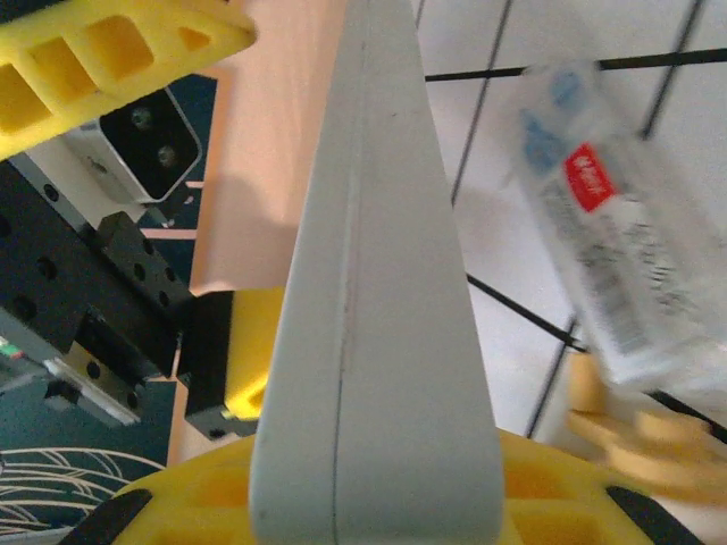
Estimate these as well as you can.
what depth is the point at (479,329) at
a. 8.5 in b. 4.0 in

a.

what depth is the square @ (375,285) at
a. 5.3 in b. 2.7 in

b.

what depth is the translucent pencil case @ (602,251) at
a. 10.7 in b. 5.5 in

b.

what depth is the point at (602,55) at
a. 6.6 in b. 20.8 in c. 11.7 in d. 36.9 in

a.

